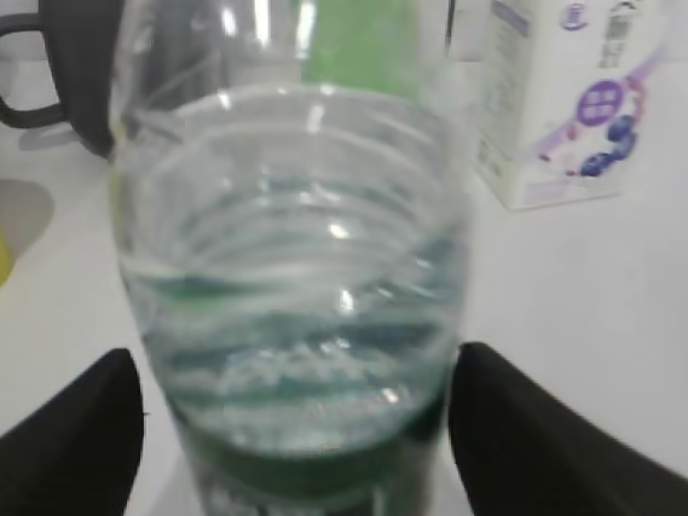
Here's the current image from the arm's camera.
Prompt: Would a straight-line move of 40 cm from the gripper's fingertips be too short to reach the black cup @ <79, 29>?
Response: No.

Prompt: Is the white carton @ <568, 65> to the left or right of the black cup @ <79, 29> in the image?
Response: Right.

Prompt: If the gripper travels 5.1 cm the way it's pointing, do its fingertips stop short of the point level with the white carton @ <568, 65>?
Response: Yes.

Prompt: Down or up in the image: which way moves the gripper toward the white carton @ <568, 65>?
Response: Up.

